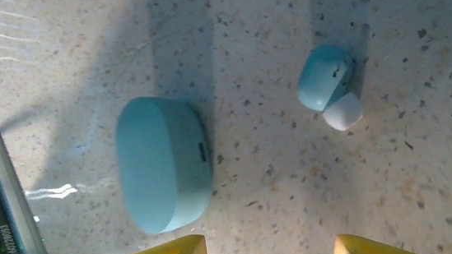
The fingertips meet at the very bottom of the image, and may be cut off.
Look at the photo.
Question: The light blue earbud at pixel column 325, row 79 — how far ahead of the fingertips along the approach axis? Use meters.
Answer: 0.027 meters or so.

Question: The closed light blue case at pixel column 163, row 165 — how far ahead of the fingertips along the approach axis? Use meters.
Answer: 0.040 meters or so.

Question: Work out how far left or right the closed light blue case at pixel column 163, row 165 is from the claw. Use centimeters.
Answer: Probably 4.2 centimeters left.

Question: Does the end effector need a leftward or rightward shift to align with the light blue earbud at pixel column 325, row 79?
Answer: My answer: right.

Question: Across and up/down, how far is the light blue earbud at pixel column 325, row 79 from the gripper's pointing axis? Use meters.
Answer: It's 0.017 meters right and 0.043 meters up in the gripper's frame.

